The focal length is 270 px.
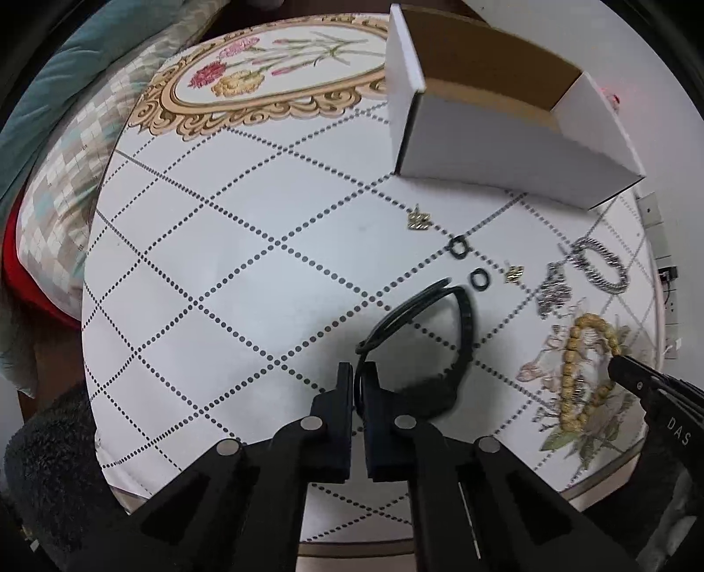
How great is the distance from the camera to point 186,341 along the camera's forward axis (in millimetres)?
143

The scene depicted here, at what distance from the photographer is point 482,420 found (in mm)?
140

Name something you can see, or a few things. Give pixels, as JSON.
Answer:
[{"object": "black bracelet", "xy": [440, 343]}]

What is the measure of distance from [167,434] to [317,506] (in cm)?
11.0

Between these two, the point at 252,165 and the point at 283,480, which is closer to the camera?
the point at 283,480

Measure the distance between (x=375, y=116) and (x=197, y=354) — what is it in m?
0.200

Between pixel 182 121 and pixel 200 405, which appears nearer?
pixel 200 405

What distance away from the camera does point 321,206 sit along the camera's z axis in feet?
0.505

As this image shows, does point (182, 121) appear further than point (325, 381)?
Yes

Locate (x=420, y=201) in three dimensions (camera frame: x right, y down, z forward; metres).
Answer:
(0.041, -0.060, 0.155)

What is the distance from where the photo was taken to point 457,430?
0.140m

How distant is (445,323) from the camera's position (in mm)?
147

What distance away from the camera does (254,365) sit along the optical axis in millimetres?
143

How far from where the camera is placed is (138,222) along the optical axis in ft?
0.498

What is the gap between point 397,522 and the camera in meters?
0.132

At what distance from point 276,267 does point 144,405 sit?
0.139m

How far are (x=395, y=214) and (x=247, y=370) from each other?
12.5 cm

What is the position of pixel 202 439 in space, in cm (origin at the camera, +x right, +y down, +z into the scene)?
(-9.7, 8.9, 13.6)
